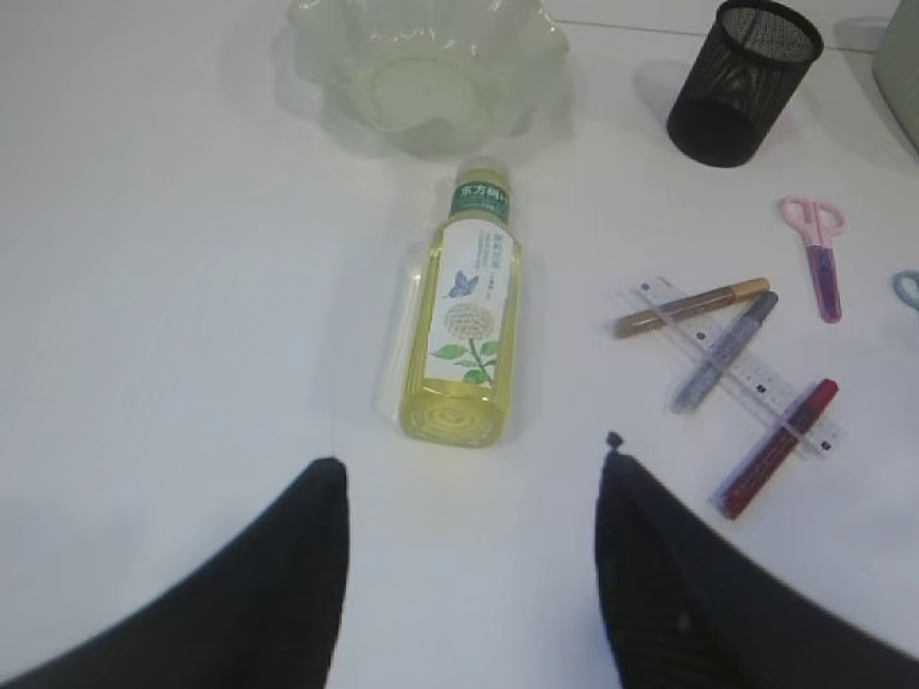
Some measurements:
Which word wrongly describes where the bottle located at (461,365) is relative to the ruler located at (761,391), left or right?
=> Right
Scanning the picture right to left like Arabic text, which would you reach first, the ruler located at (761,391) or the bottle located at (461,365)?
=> The ruler
